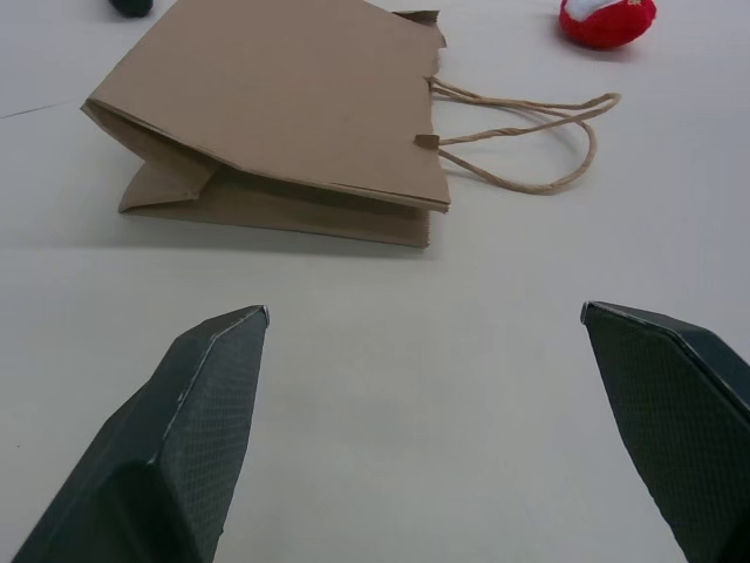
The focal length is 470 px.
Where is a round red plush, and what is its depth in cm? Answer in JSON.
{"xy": [615, 24], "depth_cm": 34.6}
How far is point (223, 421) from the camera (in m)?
0.072
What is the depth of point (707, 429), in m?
0.064
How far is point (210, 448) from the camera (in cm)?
6.7
